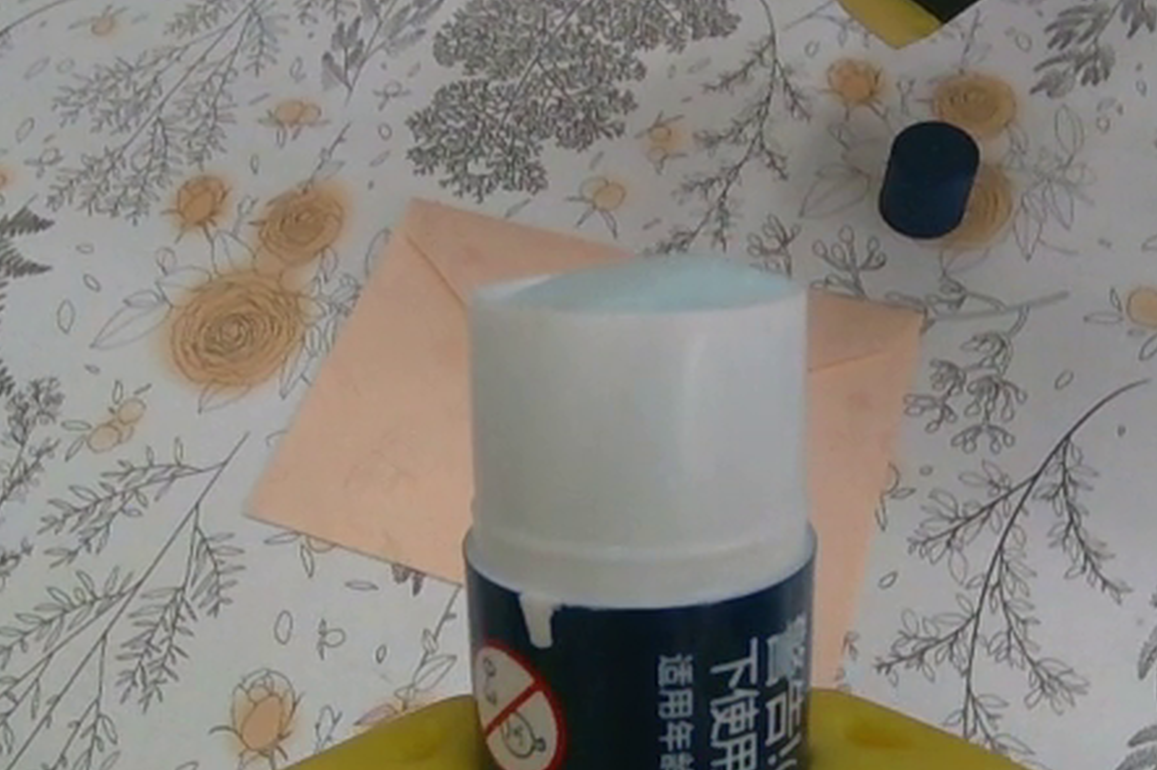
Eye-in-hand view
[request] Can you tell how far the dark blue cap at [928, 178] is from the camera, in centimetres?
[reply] ~28.6 centimetres.
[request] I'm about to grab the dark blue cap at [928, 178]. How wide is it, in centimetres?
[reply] ~2.5 centimetres.
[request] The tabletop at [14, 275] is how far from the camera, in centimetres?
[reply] ~32.7 centimetres.
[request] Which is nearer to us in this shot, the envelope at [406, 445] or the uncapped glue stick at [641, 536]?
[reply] The uncapped glue stick.
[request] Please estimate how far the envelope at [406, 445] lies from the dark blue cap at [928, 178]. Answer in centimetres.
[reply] ~16.4 centimetres.
